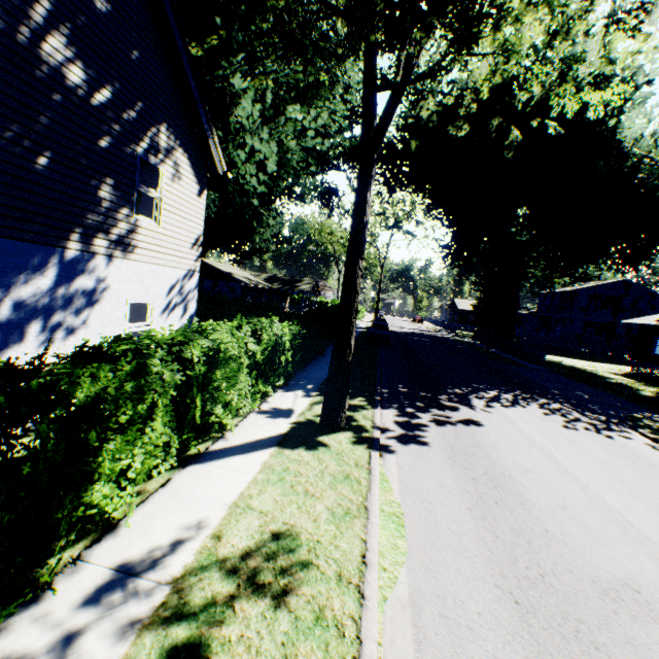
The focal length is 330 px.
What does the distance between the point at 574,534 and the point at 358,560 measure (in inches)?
147

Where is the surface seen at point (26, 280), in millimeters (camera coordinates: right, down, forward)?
(-5288, -853, 5746)

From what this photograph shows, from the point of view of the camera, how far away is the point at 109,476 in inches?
164

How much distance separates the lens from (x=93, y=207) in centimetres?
682

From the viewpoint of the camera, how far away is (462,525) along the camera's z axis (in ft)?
16.8

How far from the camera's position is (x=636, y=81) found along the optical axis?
80.3ft

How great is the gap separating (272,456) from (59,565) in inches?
131

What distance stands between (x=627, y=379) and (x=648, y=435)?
60.6 feet

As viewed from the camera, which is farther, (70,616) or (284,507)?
(284,507)

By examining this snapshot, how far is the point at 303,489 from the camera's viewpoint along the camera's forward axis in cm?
533

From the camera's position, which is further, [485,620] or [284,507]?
[284,507]

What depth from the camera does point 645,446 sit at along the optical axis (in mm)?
9984

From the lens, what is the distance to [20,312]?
5.72 m

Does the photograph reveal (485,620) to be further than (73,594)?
Yes

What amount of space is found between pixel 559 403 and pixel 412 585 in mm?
13521

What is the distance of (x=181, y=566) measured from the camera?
362cm

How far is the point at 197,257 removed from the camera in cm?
1080

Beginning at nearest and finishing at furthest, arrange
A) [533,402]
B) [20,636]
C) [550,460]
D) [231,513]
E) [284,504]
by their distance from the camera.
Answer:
[20,636] < [231,513] < [284,504] < [550,460] < [533,402]

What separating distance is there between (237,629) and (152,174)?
12.1 metres

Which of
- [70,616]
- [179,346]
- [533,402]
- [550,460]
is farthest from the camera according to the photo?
[533,402]

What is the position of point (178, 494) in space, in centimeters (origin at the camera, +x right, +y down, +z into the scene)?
(-221, 242, 482)

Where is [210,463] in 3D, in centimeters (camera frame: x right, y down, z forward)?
(-208, 235, 575)

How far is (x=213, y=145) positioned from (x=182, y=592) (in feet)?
35.8
